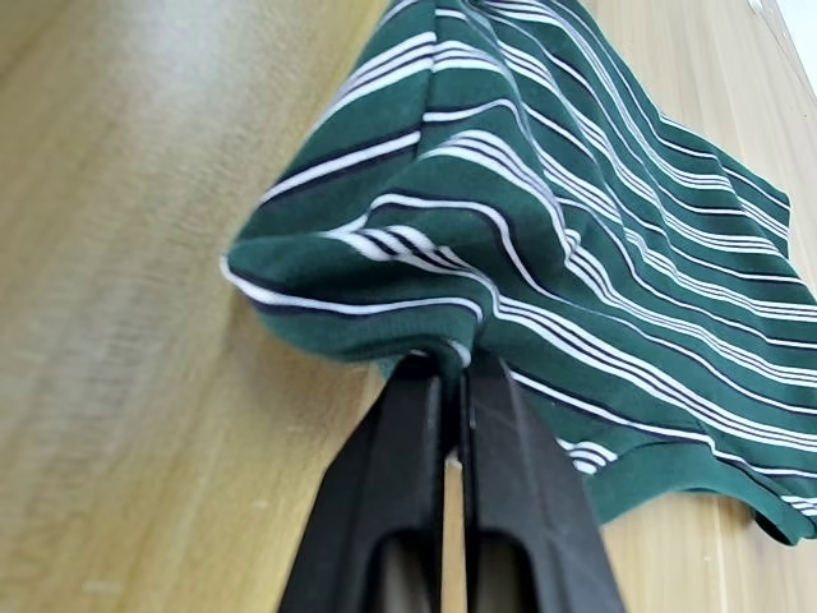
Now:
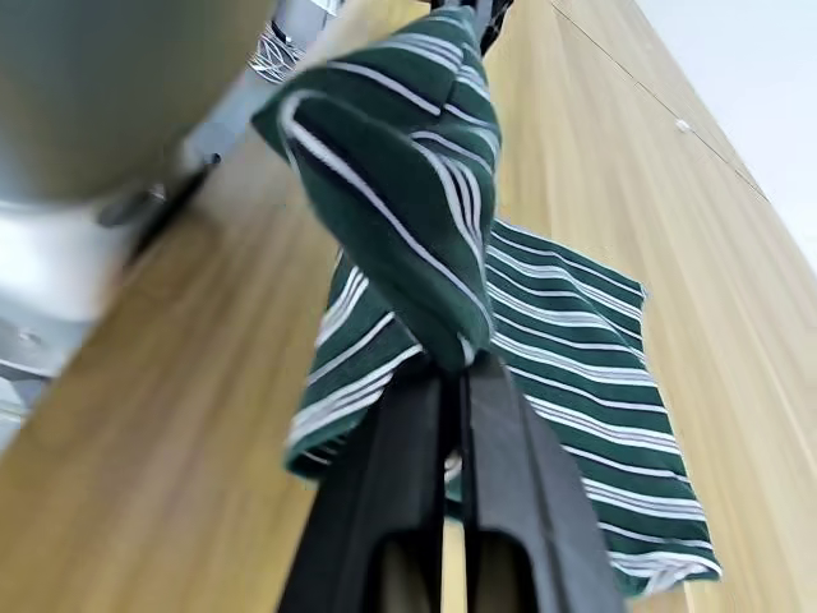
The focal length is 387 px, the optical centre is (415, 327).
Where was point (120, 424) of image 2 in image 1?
out of view
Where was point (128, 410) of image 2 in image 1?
out of view
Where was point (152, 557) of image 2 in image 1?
out of view
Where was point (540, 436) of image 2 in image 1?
on the gripper
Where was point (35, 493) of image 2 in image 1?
out of view
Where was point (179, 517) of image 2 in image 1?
out of view
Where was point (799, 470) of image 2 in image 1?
out of view
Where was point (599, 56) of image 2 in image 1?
out of view
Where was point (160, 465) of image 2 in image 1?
out of view
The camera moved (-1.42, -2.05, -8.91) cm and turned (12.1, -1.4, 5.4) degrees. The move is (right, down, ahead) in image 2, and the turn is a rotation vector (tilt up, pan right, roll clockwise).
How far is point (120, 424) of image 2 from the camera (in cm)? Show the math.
Same point in image 1: out of view, so can't triangulate
Depth: about 13.8 cm
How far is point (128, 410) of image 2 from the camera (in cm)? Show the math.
Same point in image 1: out of view, so can't triangulate
Depth: about 14.2 cm
